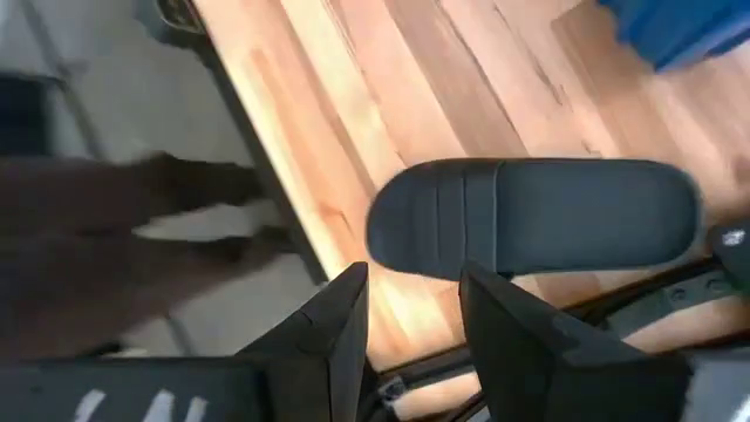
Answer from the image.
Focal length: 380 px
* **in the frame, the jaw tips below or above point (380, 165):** below
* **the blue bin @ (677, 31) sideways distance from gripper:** right by 16.3 cm
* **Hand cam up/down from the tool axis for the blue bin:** up
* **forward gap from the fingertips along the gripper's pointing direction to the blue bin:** 15.0 cm
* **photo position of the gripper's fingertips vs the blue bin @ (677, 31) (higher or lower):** lower
